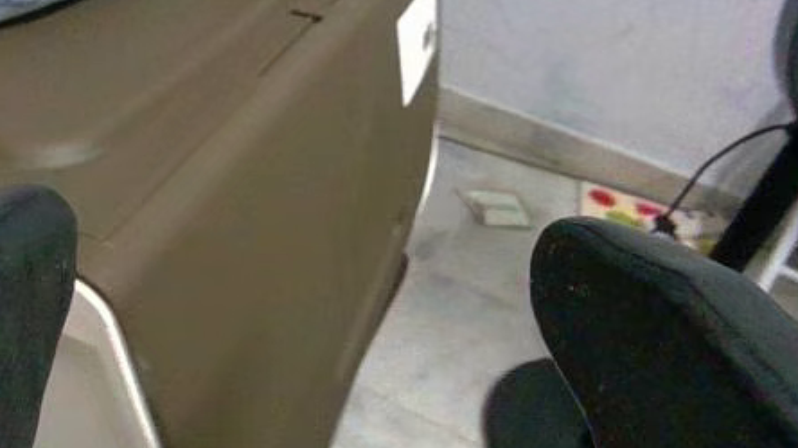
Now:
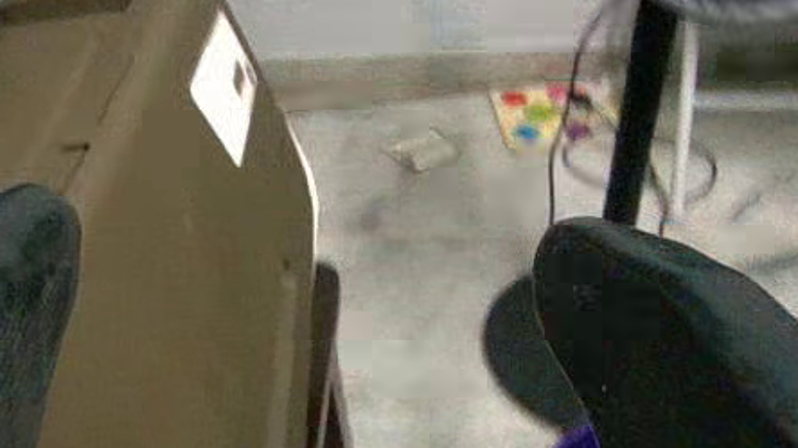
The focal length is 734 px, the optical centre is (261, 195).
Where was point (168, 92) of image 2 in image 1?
[383, 14]
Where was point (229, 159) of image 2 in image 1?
[401, 96]
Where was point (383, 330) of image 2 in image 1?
[399, 348]
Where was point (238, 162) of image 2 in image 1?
[405, 103]
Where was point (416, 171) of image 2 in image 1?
[483, 224]
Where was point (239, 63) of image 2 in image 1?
[431, 25]
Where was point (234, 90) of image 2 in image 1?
[422, 44]
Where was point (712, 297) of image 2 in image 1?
on the gripper
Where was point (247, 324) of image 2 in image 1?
[361, 243]
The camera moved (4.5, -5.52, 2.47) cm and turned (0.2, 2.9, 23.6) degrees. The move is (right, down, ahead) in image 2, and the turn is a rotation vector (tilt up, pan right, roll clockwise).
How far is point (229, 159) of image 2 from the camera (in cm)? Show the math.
In image 1: (401, 96)
Lens distortion: small
With the camera's turn undone = (401, 96) rotated by (-0.2, -2.9, -23.6) degrees = (314, 59)
Shift in y = 59 - 159 = -100 px
Pixels from centre = 59 - 195 = -136 px
Depth = (focal length · move down - pixels from centre · move ahead) / shift = (734 · (-5.52) - (-136) · 2.47) / (-100) = (-4051.68 - (-335.92)) / (-100) = -3715.76 / (-100) = 37.2 cm
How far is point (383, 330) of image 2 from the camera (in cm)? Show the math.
In image 1: (399, 348)
Lens distortion: small
With the camera's turn undone = (399, 348) rotated by (-0.2, -2.9, -23.6) degrees = (412, 289)
Shift in y = 289 - 330 = -41 px
Pixels from centre = 289 - 195 = 94 px
Depth = (focal length · move down - pixels from centre · move ahead) / shift = (734 · (-5.52) - 94 · 2.47) / (-41) = (-4051.68 - 232.18) / (-41) = -4283.86 / (-41) = 104.5 cm
